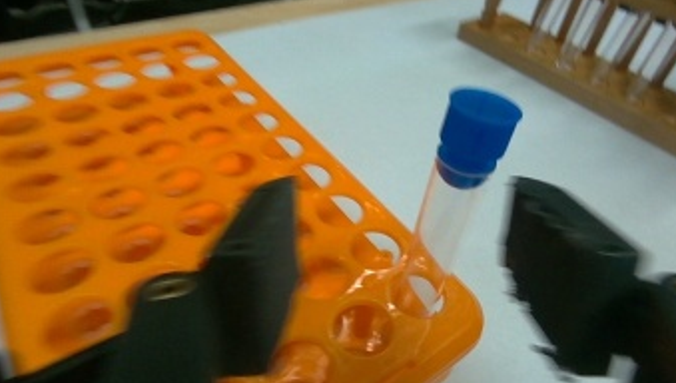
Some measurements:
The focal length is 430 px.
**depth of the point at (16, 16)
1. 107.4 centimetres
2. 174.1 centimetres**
2

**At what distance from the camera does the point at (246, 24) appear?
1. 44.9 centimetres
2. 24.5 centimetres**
1

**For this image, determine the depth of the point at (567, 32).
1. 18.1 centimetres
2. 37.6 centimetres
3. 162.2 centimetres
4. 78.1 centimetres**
2

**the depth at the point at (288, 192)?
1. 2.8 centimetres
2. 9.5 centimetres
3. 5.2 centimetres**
2

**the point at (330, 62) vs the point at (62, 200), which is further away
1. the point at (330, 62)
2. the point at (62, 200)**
1

